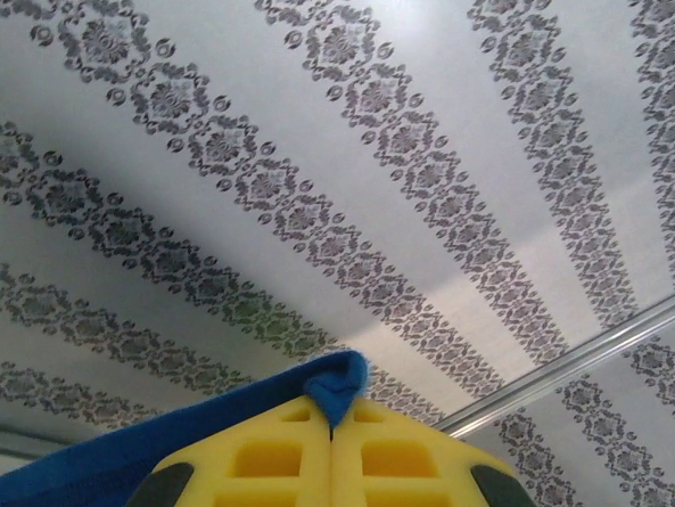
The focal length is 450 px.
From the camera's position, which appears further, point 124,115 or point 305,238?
point 305,238

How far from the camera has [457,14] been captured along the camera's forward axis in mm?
377

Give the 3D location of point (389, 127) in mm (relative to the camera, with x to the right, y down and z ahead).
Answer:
(50, -122, 434)

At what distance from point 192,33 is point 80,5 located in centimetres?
7.5

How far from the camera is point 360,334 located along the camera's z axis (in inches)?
25.75

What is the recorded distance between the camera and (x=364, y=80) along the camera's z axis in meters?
0.395

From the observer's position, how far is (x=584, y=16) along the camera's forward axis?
1.352ft

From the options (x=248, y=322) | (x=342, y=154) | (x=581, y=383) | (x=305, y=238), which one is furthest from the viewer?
(x=581, y=383)

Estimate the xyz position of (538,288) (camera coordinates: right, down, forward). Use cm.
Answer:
(31.2, 5.5, 69.8)

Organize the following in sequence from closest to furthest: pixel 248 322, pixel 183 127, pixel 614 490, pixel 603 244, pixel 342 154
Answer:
1. pixel 183 127
2. pixel 342 154
3. pixel 248 322
4. pixel 603 244
5. pixel 614 490

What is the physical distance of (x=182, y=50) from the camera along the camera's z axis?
33.7cm

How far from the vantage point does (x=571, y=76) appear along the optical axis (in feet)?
1.489

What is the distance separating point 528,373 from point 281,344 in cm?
53.6

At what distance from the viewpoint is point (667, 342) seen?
0.799 m

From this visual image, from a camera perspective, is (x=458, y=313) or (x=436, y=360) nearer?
(x=458, y=313)

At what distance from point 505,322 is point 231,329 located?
446 millimetres

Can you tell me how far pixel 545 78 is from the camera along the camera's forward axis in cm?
44.6

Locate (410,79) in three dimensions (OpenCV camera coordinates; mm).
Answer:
(66, -158, 406)

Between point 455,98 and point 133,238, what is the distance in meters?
0.344

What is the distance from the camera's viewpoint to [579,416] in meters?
0.817

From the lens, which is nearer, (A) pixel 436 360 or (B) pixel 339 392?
(B) pixel 339 392

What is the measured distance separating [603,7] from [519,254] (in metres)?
0.313

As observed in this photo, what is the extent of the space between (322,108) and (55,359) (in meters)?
0.427
